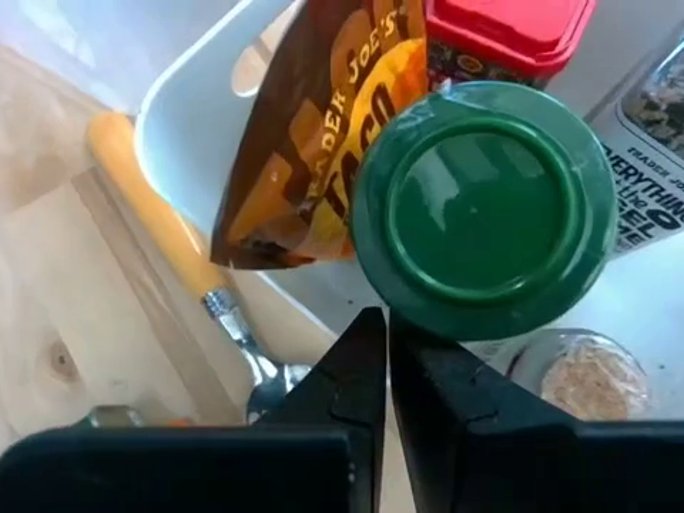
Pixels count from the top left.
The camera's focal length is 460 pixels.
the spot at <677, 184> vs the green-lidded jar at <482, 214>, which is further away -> spot at <677, 184>
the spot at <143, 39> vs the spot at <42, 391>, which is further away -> spot at <143, 39>
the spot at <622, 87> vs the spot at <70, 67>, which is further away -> spot at <70, 67>
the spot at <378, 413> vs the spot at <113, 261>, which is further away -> spot at <113, 261>
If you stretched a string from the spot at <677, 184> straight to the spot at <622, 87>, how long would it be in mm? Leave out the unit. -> 28
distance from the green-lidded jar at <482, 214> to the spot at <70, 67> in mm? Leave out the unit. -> 215
